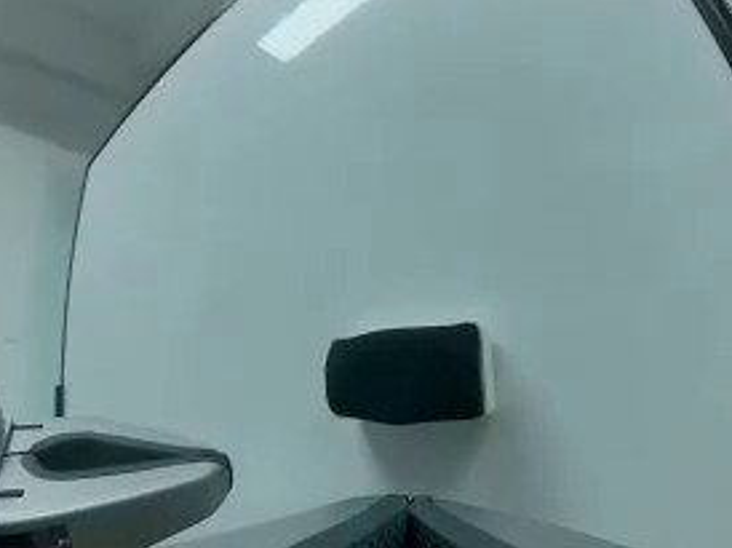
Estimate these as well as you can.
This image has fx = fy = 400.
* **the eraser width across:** 53 mm
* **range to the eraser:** 218 mm
